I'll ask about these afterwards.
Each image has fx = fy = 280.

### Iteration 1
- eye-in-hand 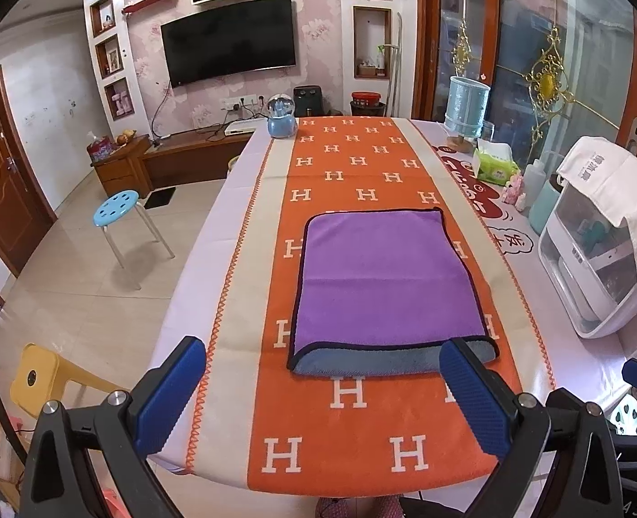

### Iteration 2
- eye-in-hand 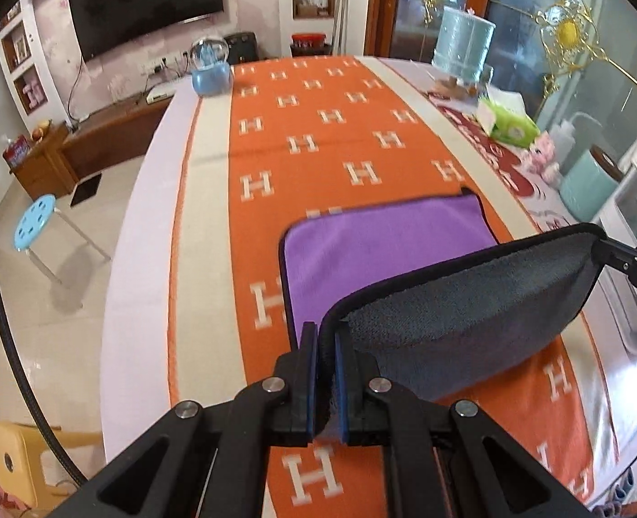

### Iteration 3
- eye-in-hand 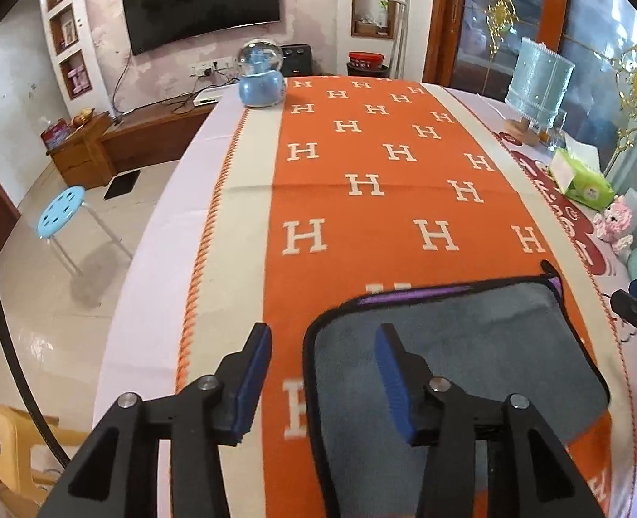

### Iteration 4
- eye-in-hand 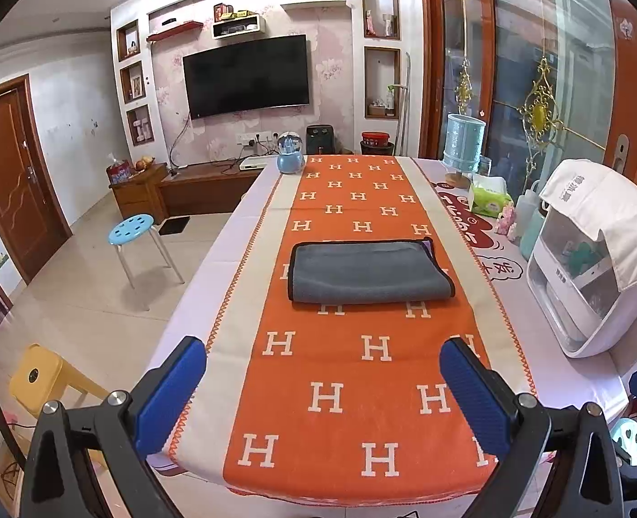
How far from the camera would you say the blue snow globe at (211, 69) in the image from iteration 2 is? Looks like 50.0 centimetres.
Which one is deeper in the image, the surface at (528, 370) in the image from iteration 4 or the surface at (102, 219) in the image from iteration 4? The surface at (102, 219) in the image from iteration 4.
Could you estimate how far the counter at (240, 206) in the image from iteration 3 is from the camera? About 33.0 centimetres.
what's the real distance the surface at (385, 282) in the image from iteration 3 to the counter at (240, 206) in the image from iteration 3 My estimate is 19.4 centimetres.
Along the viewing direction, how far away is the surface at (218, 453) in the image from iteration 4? 27.5 centimetres, roughly.
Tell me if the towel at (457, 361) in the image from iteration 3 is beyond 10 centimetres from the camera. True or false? True
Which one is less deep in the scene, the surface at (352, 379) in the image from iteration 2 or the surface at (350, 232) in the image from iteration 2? It's the surface at (352, 379) in the image from iteration 2.
